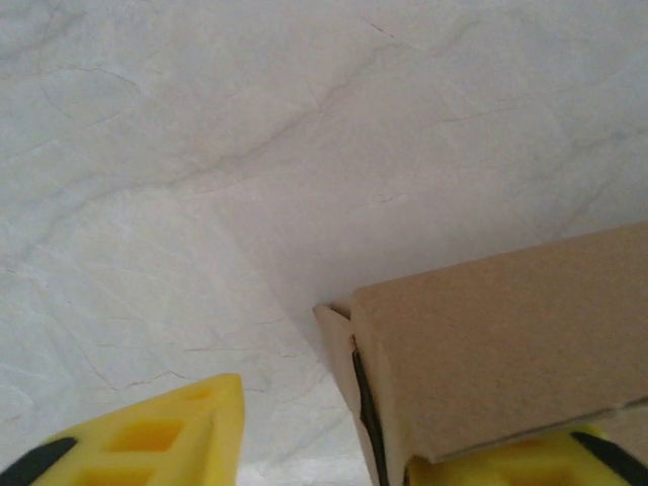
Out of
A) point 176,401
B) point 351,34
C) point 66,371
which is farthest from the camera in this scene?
point 351,34

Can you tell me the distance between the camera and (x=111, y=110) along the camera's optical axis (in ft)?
0.82

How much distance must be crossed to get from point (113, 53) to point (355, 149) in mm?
166

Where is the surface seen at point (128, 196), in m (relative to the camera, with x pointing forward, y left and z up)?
(0.247, 0.119, 0.030)

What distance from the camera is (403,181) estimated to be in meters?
0.26

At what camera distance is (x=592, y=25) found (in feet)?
0.89

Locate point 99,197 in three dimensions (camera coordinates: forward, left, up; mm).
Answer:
(246, 136, 29)

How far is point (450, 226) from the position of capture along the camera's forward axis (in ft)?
0.84

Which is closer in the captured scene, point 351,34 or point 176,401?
point 176,401

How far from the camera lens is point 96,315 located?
0.24m

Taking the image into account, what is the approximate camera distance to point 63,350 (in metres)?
0.24

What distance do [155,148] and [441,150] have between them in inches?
7.24

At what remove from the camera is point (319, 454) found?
0.25m

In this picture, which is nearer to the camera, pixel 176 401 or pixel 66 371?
pixel 176 401

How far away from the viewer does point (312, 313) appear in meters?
0.25

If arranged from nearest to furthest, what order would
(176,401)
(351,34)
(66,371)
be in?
(176,401)
(66,371)
(351,34)

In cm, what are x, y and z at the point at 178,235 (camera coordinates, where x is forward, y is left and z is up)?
(24.8, 8.7, 0.6)

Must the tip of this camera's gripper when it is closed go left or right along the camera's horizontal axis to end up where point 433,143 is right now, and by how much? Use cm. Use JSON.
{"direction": "right", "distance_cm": 7.5}

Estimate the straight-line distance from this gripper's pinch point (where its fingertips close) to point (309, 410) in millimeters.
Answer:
169

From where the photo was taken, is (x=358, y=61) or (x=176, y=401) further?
(x=358, y=61)

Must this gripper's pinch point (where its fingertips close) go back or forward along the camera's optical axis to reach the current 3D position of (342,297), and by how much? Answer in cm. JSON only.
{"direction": "forward", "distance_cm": 15.7}

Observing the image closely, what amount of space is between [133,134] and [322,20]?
0.469ft

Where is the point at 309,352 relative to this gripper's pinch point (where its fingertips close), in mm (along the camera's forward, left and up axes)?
(156, 6, -33)

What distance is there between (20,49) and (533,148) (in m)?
0.34

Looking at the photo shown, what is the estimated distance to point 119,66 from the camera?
0.25 meters

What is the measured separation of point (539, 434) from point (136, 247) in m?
0.24

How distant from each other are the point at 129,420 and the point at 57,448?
11 mm
